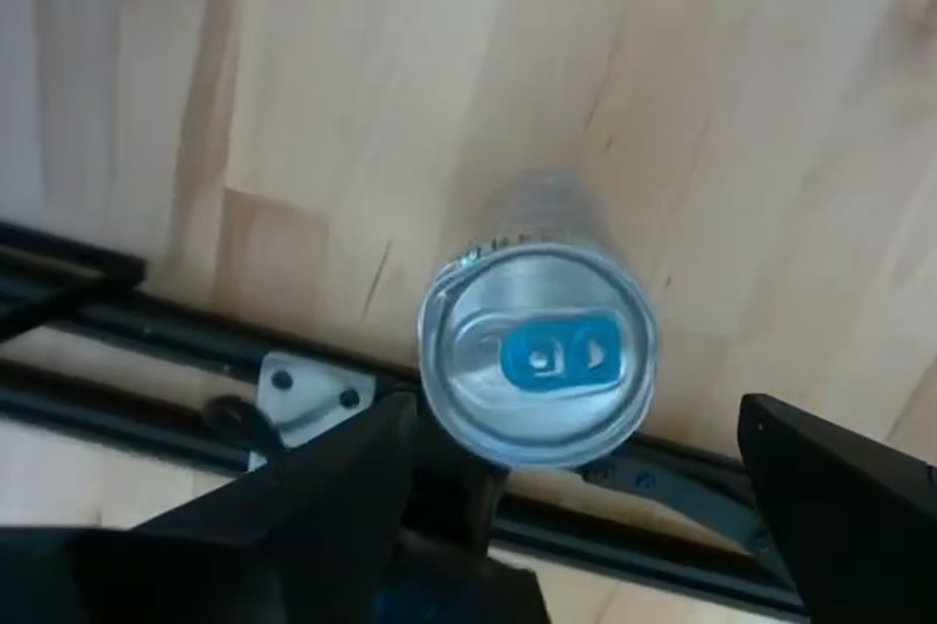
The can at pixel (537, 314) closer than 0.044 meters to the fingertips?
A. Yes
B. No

A.

